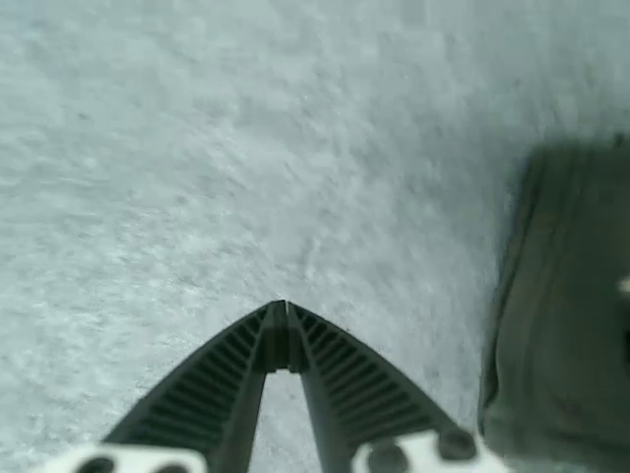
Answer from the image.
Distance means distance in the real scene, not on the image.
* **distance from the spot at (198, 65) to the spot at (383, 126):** 0.112 m
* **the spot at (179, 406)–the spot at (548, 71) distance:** 0.245 m
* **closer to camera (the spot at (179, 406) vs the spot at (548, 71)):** The spot at (179, 406)
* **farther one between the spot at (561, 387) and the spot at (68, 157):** The spot at (68, 157)
